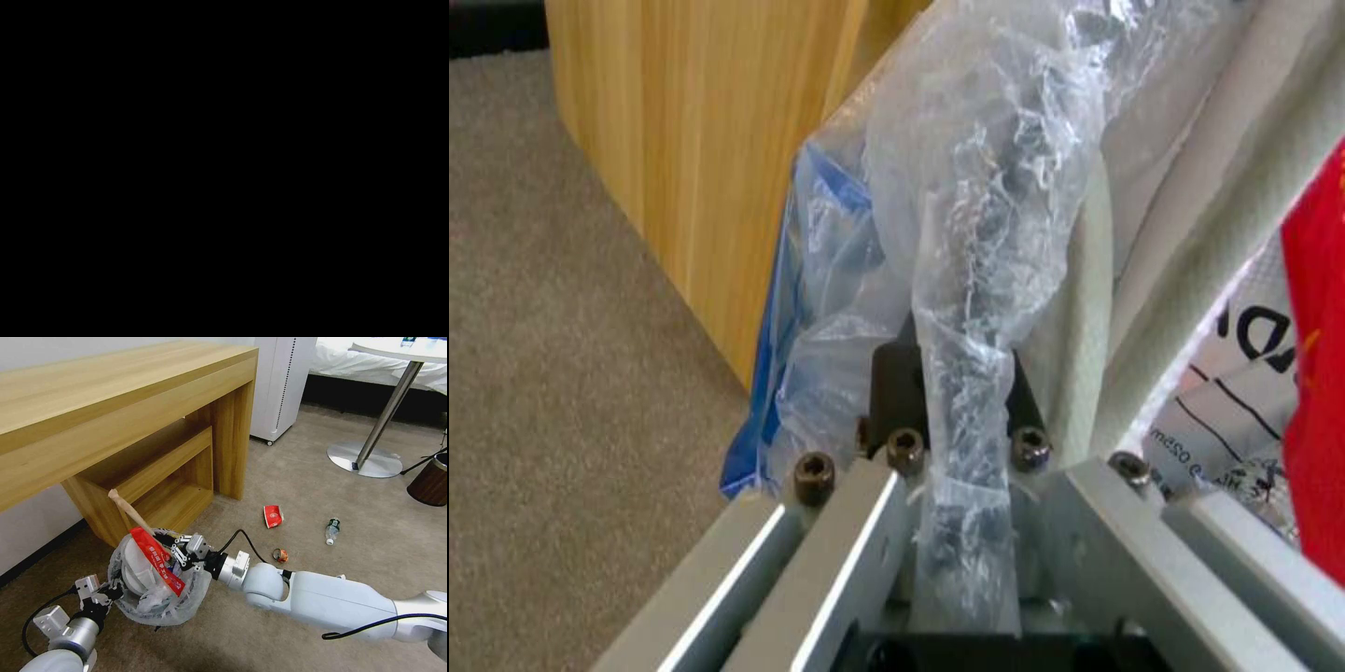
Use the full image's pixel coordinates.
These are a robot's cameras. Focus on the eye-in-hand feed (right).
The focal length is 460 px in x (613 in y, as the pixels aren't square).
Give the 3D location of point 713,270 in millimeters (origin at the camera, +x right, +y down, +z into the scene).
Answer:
(-182, -52, 452)

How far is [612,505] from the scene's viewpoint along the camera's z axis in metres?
0.39

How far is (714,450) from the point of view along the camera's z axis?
0.45 metres

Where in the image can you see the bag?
(970, 281)

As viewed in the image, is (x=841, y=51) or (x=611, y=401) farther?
(x=611, y=401)

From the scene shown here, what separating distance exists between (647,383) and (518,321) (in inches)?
4.91

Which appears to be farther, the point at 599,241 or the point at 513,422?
the point at 599,241

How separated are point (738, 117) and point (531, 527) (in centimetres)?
29.2

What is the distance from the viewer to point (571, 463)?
387mm

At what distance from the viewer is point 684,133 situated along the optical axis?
16.42 inches

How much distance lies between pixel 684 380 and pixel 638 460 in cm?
7.7

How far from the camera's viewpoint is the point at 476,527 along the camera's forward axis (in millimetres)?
340

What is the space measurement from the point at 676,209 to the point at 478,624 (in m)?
0.30

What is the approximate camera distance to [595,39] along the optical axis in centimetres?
47.2

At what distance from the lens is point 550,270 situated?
18.57 inches

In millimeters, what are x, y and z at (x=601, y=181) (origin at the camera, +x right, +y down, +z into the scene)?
(-365, -148, 560)

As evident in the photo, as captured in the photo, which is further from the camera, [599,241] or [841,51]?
[599,241]

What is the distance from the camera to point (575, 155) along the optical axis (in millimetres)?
565
